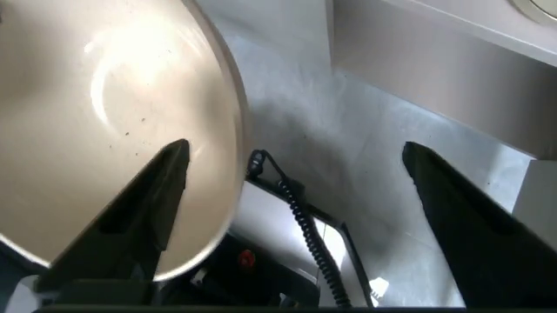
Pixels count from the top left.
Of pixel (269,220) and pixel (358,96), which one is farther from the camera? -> I'd go with pixel (358,96).
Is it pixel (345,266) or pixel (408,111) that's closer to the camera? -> Pixel (345,266) is closest.
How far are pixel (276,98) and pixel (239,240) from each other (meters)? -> It's about 0.338m.
